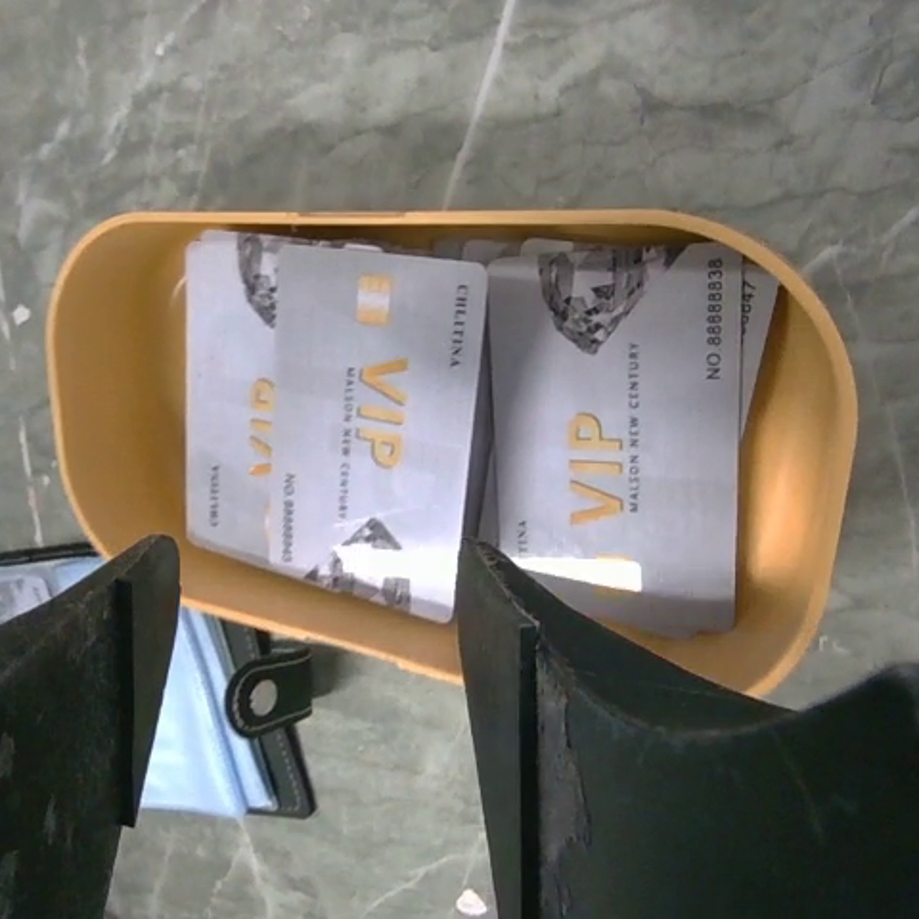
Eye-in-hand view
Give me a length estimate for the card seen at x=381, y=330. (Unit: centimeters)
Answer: about 8.5 cm
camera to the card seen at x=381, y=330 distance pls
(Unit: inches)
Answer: about 7.5 in
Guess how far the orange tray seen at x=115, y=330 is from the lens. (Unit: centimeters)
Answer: about 23.1 cm
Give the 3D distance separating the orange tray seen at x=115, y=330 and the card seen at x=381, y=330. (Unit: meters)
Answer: about 0.083 m
